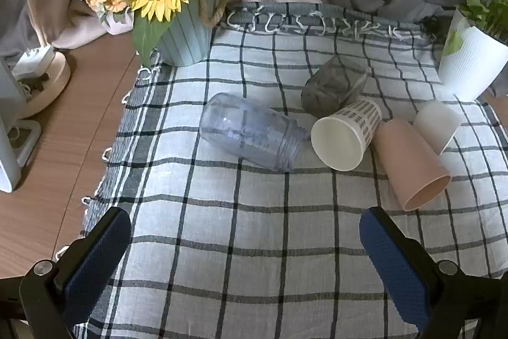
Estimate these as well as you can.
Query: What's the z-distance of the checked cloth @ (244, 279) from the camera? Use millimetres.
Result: 270 millimetres
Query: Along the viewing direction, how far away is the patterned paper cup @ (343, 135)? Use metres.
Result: 0.319 metres
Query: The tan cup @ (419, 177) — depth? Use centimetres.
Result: 27.1 centimetres
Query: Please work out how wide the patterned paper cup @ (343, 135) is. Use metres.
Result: 0.066 metres
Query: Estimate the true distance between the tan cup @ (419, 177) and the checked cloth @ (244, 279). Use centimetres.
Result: 22.6 centimetres
